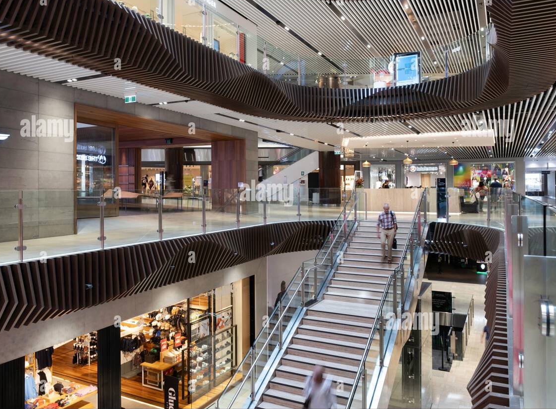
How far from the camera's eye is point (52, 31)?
612cm

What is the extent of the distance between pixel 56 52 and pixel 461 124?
14.9 metres

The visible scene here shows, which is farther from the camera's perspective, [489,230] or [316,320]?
[489,230]

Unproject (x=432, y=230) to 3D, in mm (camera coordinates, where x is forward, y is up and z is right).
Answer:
(14277, -873, 5043)

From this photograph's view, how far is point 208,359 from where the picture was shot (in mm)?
12401

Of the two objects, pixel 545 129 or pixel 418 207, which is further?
pixel 545 129

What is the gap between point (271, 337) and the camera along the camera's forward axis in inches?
348

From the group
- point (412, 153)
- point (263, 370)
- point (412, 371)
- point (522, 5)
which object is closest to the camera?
point (522, 5)

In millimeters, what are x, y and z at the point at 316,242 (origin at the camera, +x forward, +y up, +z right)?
(15174, -1333, 1358)

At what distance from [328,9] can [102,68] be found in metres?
7.08

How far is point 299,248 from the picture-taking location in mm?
14887

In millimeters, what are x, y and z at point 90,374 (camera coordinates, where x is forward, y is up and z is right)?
(8889, -3563, -3938)

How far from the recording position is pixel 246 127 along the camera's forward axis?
1755 centimetres

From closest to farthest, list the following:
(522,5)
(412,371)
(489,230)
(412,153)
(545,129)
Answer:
(522,5)
(489,230)
(412,371)
(545,129)
(412,153)

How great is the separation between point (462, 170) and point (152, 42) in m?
30.5

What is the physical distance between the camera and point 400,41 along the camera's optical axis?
49.3ft

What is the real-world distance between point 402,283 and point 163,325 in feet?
19.8

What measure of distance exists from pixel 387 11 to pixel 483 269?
55.9 feet

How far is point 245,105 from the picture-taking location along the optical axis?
496 inches

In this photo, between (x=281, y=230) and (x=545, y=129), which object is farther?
(x=545, y=129)

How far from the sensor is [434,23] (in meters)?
13.5

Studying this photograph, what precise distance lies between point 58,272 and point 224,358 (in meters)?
8.07

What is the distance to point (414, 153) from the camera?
2841 cm
